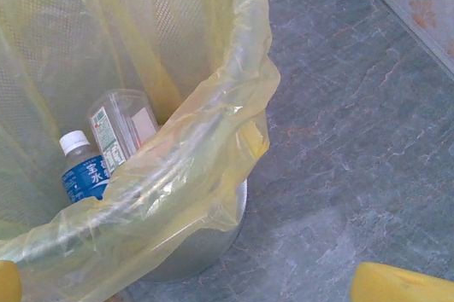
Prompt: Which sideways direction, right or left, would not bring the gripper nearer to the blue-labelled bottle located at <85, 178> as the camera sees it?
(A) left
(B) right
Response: B

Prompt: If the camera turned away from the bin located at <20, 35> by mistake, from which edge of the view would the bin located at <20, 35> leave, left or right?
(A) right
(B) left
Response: B

